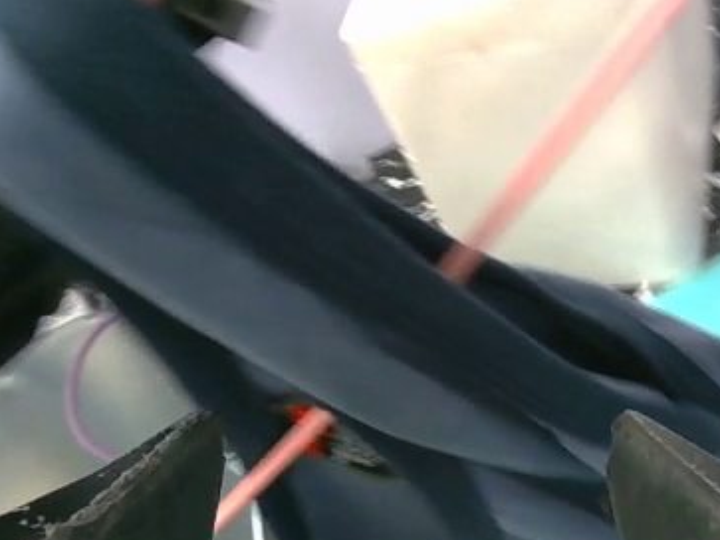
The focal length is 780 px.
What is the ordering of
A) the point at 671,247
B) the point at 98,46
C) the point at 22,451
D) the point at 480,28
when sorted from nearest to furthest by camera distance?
1. the point at 98,46
2. the point at 480,28
3. the point at 671,247
4. the point at 22,451

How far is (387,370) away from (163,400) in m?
0.631

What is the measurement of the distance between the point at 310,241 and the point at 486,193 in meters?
0.457

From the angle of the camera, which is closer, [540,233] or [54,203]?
[54,203]

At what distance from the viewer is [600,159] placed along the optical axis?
506mm

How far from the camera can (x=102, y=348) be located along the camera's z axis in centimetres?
82.5

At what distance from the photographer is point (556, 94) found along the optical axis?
1.554ft

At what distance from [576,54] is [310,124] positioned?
16.89 inches

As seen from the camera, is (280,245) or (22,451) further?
(22,451)

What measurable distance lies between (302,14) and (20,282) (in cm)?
63.5

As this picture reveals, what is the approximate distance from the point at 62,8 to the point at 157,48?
1.3 cm

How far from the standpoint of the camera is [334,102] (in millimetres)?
824

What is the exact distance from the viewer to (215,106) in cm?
10.9

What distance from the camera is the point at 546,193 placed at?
54.6 cm

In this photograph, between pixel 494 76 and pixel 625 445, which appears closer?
pixel 625 445

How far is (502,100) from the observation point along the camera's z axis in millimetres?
491

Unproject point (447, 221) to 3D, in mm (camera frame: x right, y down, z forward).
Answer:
(68, -37, 605)

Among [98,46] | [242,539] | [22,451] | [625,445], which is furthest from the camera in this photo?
[22,451]

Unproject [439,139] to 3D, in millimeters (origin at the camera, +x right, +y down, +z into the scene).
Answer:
(55, -89, 538)

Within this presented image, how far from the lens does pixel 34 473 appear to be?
748 millimetres

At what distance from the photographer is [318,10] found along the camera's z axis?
753mm

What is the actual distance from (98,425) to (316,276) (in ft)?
2.261

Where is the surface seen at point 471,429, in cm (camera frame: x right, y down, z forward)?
(2.3, 3.3, 15.5)
